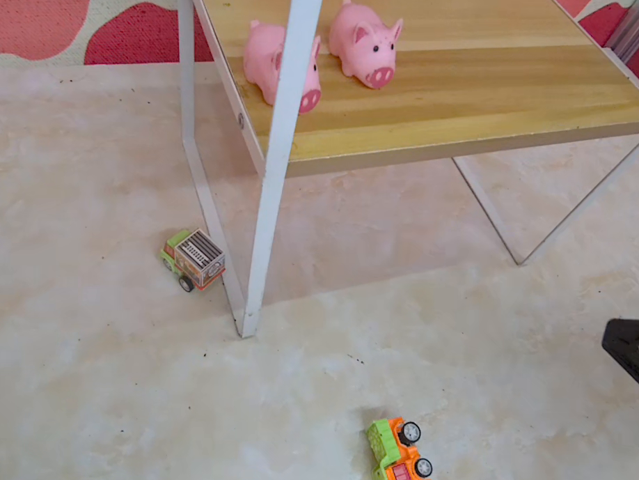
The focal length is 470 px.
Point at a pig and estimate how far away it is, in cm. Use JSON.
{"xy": [363, 41], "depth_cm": 25.5}
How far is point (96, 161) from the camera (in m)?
0.42
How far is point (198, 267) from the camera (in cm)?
34.0
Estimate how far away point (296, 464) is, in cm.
32.0
